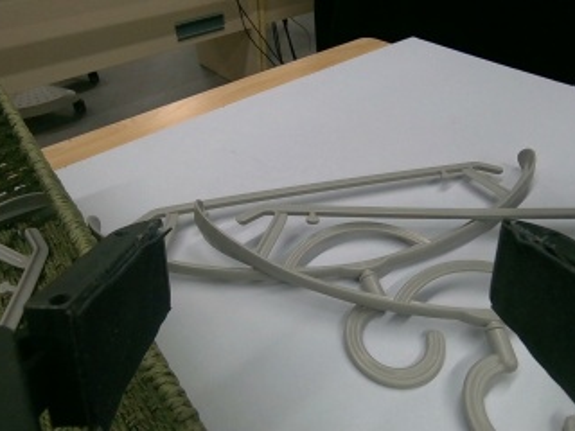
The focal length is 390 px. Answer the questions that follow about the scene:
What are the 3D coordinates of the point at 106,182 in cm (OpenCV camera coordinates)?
(-18.0, -3.3, 39.0)

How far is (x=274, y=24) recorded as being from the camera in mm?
1790

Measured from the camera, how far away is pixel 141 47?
1.407 meters

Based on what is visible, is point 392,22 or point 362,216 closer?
point 362,216

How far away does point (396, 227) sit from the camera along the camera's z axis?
32.4 centimetres

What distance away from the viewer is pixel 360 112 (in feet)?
1.595

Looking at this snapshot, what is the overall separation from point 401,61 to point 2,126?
1.721 feet

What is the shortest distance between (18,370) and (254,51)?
183.9 centimetres

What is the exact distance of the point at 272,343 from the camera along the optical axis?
0.256 metres

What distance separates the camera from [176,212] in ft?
1.099

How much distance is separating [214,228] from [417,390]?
17.9 centimetres

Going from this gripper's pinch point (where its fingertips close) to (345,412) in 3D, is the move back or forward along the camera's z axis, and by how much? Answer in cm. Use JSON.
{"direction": "forward", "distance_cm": 11.0}

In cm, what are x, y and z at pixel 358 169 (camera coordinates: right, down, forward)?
(7.3, -4.7, 39.8)

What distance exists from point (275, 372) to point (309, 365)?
2.2cm

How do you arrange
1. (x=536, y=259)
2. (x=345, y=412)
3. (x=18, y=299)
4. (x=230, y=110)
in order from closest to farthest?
(x=536, y=259) → (x=345, y=412) → (x=18, y=299) → (x=230, y=110)

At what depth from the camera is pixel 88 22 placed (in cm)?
125.5

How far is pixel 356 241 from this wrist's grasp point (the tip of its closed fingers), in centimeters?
21.5

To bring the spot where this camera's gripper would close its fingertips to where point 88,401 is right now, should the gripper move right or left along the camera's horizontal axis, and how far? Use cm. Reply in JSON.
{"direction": "left", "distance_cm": 4.3}

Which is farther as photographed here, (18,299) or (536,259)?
(18,299)

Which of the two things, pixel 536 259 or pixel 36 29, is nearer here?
pixel 536 259

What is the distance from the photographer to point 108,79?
2.007m

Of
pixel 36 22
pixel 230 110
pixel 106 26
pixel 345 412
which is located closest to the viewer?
pixel 345 412

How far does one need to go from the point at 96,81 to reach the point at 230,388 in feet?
7.018

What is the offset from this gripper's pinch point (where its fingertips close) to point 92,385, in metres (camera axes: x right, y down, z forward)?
(-0.043, 0.021, -0.049)

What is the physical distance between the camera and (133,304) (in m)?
0.078

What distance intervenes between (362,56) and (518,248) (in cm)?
59.9

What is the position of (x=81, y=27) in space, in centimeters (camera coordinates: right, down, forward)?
(-66.2, -60.5, 125.1)
